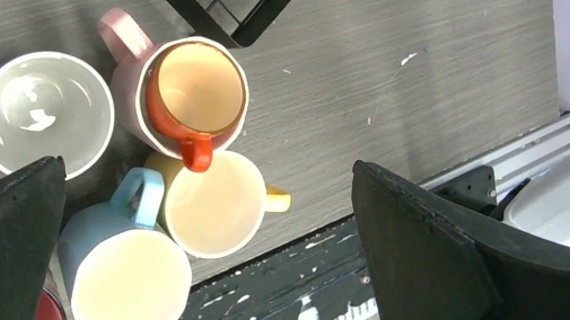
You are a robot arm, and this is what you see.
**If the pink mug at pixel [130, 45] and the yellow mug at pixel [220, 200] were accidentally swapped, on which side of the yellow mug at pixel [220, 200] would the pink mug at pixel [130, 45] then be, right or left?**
right

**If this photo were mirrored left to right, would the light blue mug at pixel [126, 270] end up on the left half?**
no

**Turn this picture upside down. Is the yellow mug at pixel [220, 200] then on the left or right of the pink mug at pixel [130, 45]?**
left

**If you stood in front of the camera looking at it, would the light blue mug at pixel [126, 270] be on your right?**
yes

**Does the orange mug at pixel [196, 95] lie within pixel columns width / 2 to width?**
no

